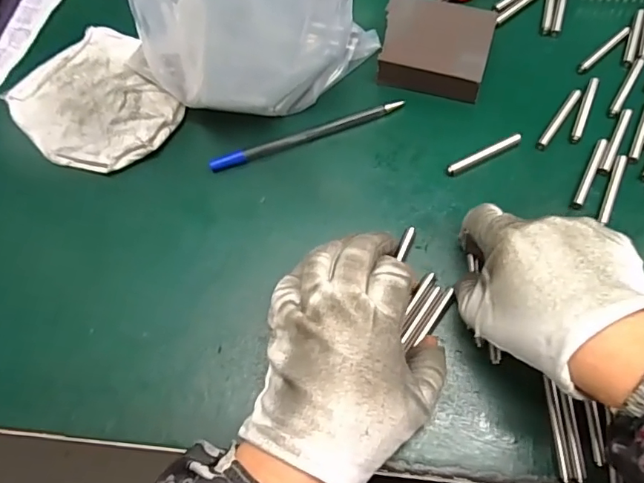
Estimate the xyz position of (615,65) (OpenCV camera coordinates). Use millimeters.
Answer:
(226, -135, 366)

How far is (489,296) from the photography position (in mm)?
248

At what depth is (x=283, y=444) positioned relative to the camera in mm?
238

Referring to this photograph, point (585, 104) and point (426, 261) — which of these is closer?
point (426, 261)

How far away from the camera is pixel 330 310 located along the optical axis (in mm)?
266

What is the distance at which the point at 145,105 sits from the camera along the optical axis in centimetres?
37.7

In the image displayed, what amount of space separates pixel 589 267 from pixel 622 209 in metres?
0.130

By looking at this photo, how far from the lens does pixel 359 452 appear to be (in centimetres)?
23.7

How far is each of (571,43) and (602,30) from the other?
1.20 inches

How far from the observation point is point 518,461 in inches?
10.42

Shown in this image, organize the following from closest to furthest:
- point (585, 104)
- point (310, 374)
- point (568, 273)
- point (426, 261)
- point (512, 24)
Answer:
point (568, 273) < point (310, 374) < point (426, 261) < point (585, 104) < point (512, 24)

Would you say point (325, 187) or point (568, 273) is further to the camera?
point (325, 187)

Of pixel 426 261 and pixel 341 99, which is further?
pixel 341 99

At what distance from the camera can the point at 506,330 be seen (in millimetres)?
235

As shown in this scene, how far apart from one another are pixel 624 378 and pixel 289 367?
15.5 centimetres

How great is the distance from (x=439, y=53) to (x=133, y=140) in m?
0.221

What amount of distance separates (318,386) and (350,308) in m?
0.042

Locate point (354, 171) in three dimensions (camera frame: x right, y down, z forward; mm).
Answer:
(24, -49, 357)

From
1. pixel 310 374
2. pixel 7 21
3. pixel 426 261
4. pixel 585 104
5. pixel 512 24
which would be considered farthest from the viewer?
pixel 7 21

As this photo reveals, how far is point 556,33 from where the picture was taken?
38.7 centimetres

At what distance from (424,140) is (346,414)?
20.3cm

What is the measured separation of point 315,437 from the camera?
0.774 feet

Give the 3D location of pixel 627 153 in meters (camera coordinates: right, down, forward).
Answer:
(0.215, -0.062, 0.334)
